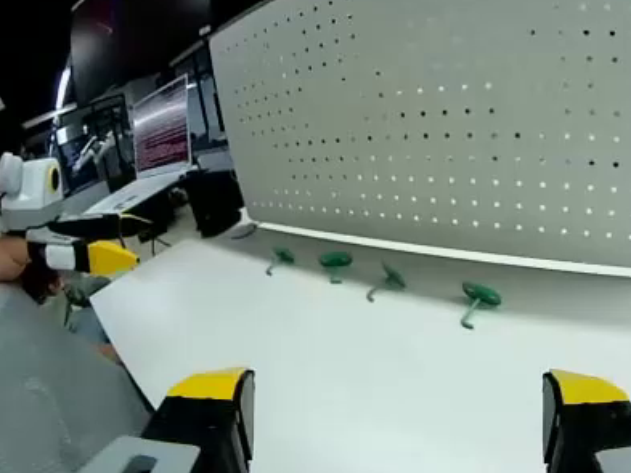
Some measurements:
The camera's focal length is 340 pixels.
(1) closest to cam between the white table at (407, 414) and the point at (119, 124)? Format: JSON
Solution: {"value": "white table at (407, 414)"}
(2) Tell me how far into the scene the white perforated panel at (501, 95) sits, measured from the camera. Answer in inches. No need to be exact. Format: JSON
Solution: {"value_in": 11}
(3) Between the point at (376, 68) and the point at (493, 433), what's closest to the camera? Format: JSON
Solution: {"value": "point at (493, 433)"}
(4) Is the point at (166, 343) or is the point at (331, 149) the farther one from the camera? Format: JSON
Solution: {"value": "point at (331, 149)"}
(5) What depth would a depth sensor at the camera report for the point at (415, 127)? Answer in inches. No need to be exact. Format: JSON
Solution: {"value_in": 14}
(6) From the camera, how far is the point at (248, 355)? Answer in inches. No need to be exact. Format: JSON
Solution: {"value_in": 13}
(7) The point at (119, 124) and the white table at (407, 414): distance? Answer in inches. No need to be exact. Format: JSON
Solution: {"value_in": 189}
